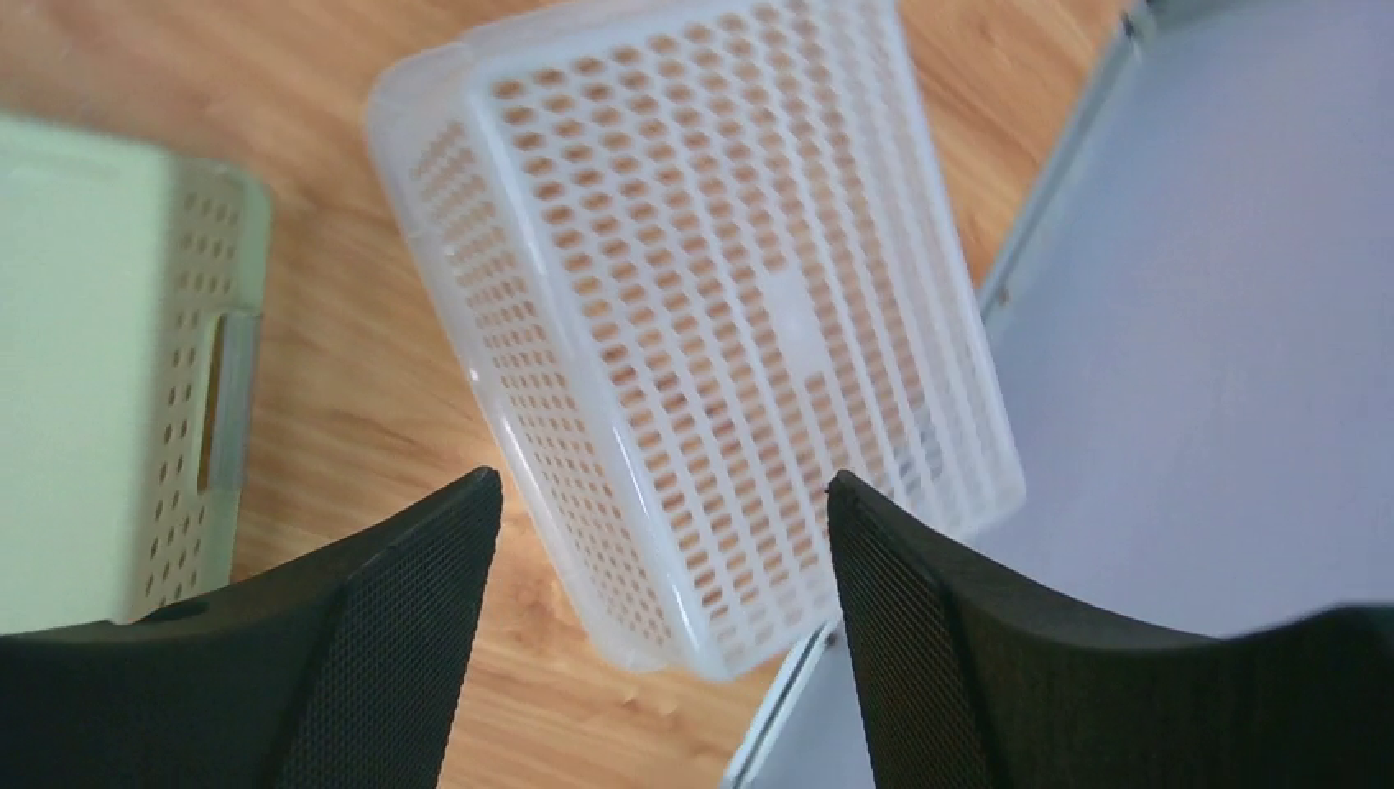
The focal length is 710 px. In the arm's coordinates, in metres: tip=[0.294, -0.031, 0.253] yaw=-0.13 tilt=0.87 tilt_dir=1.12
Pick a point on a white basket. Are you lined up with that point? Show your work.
White basket: pixel (655, 160)
Going straight down, the gripper lands at: (538, 411)
Gap right in the picture ~ 0.038 m
Gap up in the picture ~ 0.103 m
Picture right, in the arm's axes = (cos(yaw), sin(yaw)) = (cos(-0.13), sin(-0.13)) = (0.992, -0.130)
Picture up, in the arm's axes = (-sin(yaw), cos(yaw)) = (0.130, 0.992)
Move = gap right * picture right + gap up * picture up = 0.038 * (0.992, -0.130) + 0.103 * (0.130, 0.992) = (0.051, 0.097) m
New position = tip + move = (0.294, -0.031) + (0.051, 0.097) = (0.345, 0.066) m
Distance to move = sqrt(0.051**2 + 0.097**2) = 0.110 m
Lined up (within 0.02 m)? 0.110 >= 0.02, so no
